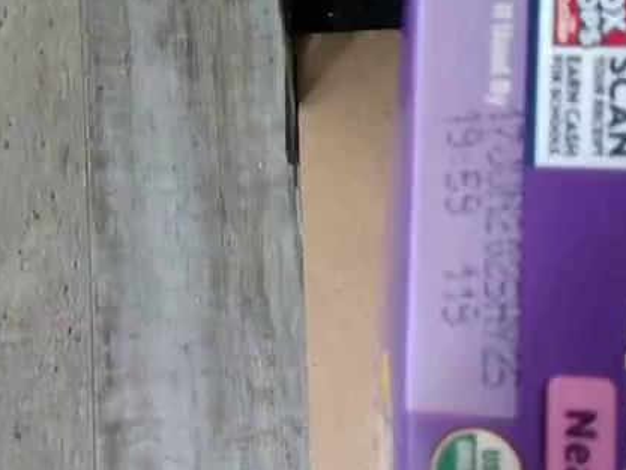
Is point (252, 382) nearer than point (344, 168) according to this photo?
No

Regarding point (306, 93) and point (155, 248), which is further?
point (155, 248)

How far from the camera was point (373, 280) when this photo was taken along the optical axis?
0.30m

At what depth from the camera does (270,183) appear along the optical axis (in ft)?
1.25

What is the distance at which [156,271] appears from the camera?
14.81 inches

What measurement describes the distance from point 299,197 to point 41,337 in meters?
0.12

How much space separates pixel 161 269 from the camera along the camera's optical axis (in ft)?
1.24

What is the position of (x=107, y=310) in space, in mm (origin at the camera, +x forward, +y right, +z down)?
(374, -85, 31)

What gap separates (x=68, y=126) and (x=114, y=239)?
0.05 meters

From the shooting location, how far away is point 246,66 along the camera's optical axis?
386 millimetres

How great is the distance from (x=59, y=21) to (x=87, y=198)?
77mm

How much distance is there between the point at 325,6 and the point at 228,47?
0.09 m

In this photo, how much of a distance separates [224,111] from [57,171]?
0.07 metres

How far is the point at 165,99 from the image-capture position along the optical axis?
38.4cm

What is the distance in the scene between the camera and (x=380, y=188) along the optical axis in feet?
1.00

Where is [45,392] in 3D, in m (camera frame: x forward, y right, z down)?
(0.370, -0.109, 0.064)

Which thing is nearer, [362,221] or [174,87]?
[362,221]

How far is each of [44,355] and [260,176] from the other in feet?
0.38

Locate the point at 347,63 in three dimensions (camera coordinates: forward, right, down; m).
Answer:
(0.311, 0.012, -0.058)

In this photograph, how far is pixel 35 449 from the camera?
36.7 cm

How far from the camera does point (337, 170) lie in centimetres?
30.7
